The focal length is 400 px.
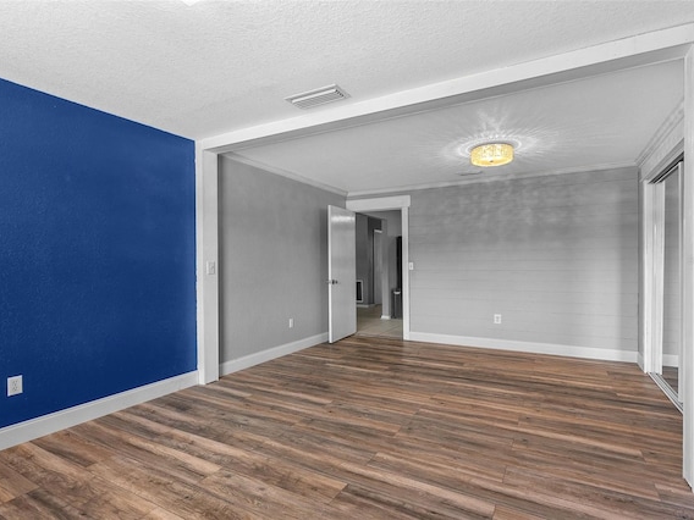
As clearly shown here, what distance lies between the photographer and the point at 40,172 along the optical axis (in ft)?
8.78

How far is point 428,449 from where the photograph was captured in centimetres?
246

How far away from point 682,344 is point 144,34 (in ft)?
11.0

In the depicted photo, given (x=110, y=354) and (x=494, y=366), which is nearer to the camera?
(x=110, y=354)

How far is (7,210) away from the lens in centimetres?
251

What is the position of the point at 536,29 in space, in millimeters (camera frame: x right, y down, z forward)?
(973, -1180, 2047)

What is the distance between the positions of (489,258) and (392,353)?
1861 millimetres

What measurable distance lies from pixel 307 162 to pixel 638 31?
3.26 m

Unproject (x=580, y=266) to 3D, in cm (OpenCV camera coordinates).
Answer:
(287, 8, 491)

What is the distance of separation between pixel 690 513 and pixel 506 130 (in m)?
2.85

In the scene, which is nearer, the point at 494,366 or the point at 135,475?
the point at 135,475

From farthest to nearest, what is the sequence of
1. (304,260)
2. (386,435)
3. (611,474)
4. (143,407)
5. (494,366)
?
(304,260), (494,366), (143,407), (386,435), (611,474)

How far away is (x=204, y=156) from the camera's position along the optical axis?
381 cm

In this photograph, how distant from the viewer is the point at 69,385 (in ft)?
9.21

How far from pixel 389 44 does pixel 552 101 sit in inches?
58.0

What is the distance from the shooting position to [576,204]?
195 inches

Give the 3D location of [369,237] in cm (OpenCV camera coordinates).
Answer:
(62, -62, 1093)

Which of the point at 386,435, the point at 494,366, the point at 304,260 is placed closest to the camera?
the point at 386,435

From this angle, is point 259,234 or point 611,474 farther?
point 259,234

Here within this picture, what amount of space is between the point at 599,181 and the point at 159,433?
17.3 feet

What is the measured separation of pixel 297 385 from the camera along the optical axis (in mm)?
3770

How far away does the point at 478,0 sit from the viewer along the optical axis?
1822 millimetres

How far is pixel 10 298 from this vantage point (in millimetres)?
2511
